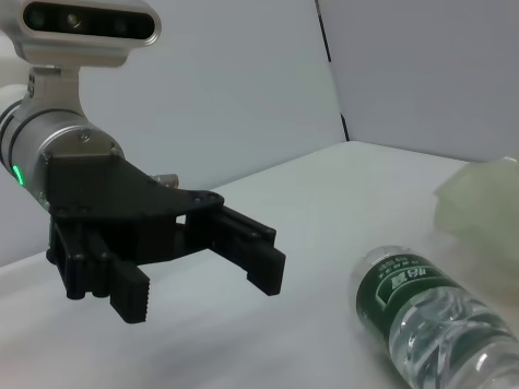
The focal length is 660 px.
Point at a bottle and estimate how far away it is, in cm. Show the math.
Location: (434, 339)
Edges: (411, 387), (501, 318)
Size in pixels = sqrt((501 - 411)^2 + (387 - 318)^2) = 113 px
Physical size ≈ 5.9 cm
Depth = focal length * physical size / size in pixels = 660 * 5.9 / 113 = 34.5 cm
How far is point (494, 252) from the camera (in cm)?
43.1
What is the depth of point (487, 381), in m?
0.309
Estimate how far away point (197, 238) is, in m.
0.384
